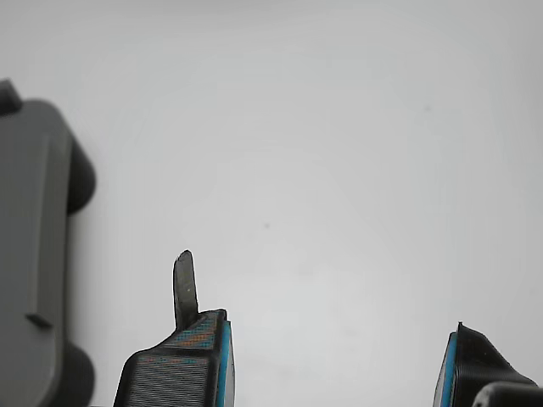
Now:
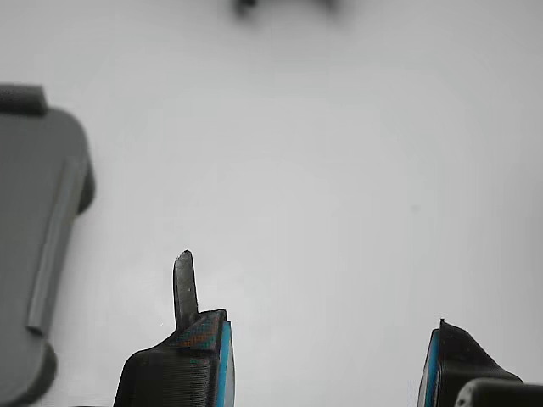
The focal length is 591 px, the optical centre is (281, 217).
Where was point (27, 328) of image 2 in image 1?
[35, 323]
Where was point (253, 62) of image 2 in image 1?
[228, 19]
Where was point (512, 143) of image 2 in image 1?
[519, 16]
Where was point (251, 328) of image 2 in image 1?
[290, 271]
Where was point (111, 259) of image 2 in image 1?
[127, 243]
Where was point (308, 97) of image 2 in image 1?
[292, 32]
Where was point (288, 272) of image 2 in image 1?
[315, 202]
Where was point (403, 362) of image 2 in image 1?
[471, 263]
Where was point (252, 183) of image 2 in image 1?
[255, 127]
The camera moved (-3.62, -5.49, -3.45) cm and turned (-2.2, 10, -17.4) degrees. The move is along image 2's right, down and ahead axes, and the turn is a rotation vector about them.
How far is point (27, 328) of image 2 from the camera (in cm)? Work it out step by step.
In image 1: (35, 323)
Lens distortion: too large to triangulate
Estimated depth: about 24.8 cm
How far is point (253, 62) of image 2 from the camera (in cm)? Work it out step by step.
In image 1: (228, 19)
Lens distortion: too large to triangulate
Estimated depth: about 40.0 cm
